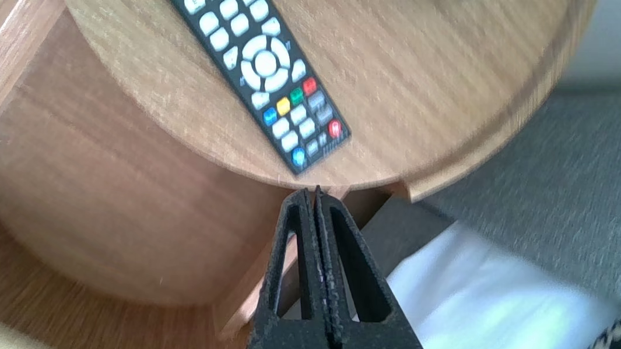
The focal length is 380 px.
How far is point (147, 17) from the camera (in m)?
0.22
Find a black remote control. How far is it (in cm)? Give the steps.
Location: (239, 28)
Edges: (234, 88), (297, 44)
Apparent span = √((297 - 234)² + (88 - 44)²) = 77 px
True span ≈ 4.8 cm
Depth = focal length × true span / apparent span = 380 × 4.8 / 77 = 23.7 cm
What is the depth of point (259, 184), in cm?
36.7
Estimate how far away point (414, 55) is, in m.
0.27
